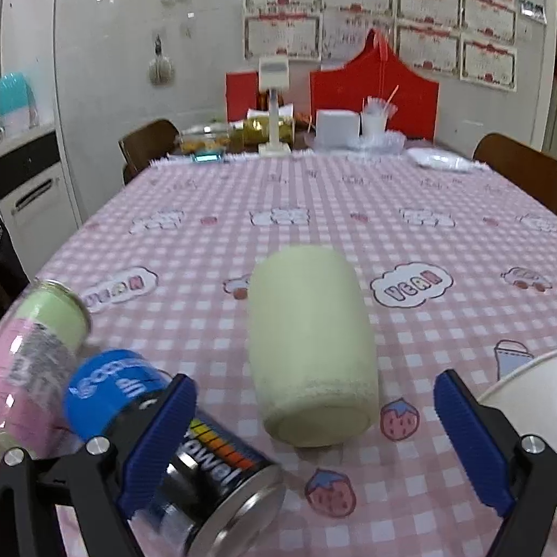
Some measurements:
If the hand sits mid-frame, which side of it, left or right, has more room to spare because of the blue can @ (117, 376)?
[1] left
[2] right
2
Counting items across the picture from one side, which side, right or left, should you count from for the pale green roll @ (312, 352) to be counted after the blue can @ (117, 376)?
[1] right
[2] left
2
